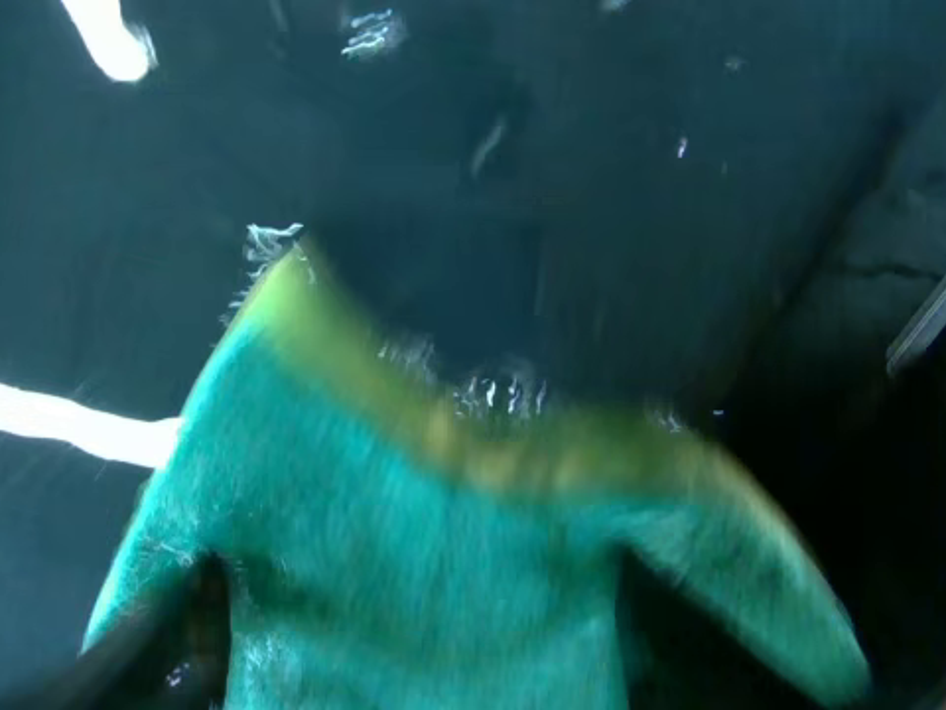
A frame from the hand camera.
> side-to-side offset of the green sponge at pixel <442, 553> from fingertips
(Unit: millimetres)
Right: 4 mm.
